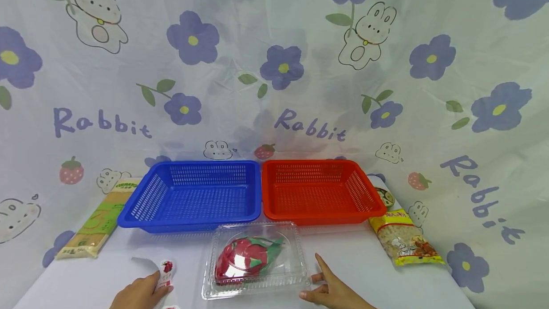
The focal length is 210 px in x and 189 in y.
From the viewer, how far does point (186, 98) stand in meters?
0.578

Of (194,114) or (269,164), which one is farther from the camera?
(269,164)

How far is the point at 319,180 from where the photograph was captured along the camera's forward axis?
780mm

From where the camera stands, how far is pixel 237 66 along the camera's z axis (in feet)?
1.739

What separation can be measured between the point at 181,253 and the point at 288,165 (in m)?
0.429

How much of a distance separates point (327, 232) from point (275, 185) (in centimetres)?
25.3

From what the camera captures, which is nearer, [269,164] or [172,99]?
[172,99]

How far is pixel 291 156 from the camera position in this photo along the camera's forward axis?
733 millimetres

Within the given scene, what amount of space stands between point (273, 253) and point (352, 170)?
1.369ft

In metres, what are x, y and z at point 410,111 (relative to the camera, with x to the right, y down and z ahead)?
(0.427, -0.148, 0.627)

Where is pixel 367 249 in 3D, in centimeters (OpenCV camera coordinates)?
(25.9, 29.2, 56.3)

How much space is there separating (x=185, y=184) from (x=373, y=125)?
2.273 feet

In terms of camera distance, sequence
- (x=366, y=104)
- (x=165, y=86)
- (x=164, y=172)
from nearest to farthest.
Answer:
(x=165, y=86)
(x=366, y=104)
(x=164, y=172)

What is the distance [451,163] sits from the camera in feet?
1.695

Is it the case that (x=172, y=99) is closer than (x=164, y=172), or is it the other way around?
(x=172, y=99)

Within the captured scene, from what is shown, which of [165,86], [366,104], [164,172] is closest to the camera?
[165,86]

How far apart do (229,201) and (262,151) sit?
0.719ft

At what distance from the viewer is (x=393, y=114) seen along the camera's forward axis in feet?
2.157

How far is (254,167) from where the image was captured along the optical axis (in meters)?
0.700

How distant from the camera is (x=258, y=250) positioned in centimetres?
47.8

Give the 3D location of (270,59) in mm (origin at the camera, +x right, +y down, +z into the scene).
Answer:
(-10, -267, 520)

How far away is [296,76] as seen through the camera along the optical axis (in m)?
0.547

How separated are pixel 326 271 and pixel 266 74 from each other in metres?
0.544
